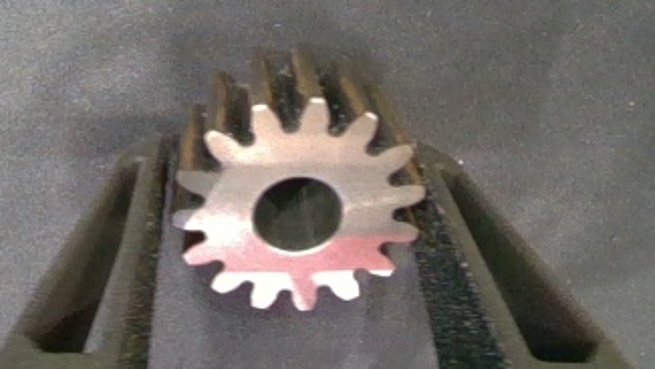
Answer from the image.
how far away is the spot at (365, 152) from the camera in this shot 0.108 metres
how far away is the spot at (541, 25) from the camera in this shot 0.130 metres
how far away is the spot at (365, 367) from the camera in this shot 0.170 metres
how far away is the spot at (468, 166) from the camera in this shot 0.143 metres
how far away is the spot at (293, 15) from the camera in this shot 0.120 metres
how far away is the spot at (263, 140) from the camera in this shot 0.103 metres
